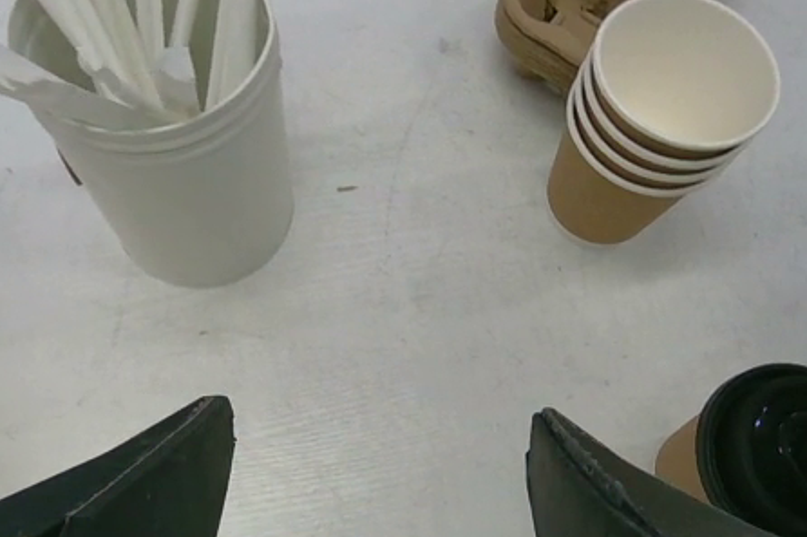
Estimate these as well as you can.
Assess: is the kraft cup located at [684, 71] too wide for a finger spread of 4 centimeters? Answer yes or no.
yes

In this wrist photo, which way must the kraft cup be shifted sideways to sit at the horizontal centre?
left

